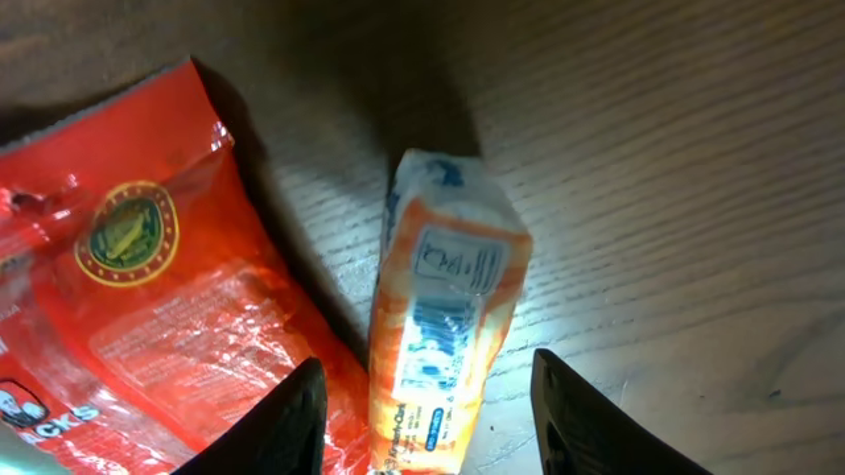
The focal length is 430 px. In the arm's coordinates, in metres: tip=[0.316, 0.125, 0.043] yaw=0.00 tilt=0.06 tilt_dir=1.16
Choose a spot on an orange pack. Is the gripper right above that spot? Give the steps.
Orange pack: at (442, 304)
Spot straight below the gripper: (417, 384)
Error right in the image ≈ 0.006 m
Error up in the image ≈ 0.022 m
Image right, in the arm's axes = (cos(yaw), sin(yaw)) = (cos(0.00), sin(0.00)) = (1.000, 0.000)
Image up, in the arm's axes = (-sin(yaw), cos(yaw)) = (0.000, 1.000)
Move = error right × image right + error up × image up = 0.006 × (1.000, 0.000) + 0.022 × (0.000, 1.000) = (0.006, 0.022) m
Target = tip + move = (0.316, 0.125) + (0.006, 0.022) = (0.322, 0.147) m
Length of the move = √(0.006² + 0.022²) = 0.023 m
Lined up (within 0.02 m)? 0.023 ≥ 0.02, so no
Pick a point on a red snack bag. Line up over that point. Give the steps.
Red snack bag: at (132, 290)
Spot straight below the gripper: (417, 384)
Error right in the image ≈ -0.074 m
Error up in the image ≈ 0.013 m
Image right, in the arm's axes = (cos(yaw), sin(yaw)) = (cos(0.00), sin(0.00)) = (1.000, 0.000)
Image up, in the arm's axes = (-sin(yaw), cos(yaw)) = (0.000, 1.000)
Move = error right × image right + error up × image up = -0.074 × (1.000, 0.000) + 0.013 × (0.000, 1.000) = (-0.074, 0.013) m
Target = tip + move = (0.316, 0.125) + (-0.074, 0.013) = (0.242, 0.138) m
Length of the move = √((-0.074)² + 0.013²) = 0.075 m
Lined up to begin with (within 0.02 m)? 0.075 ≥ 0.02, so no
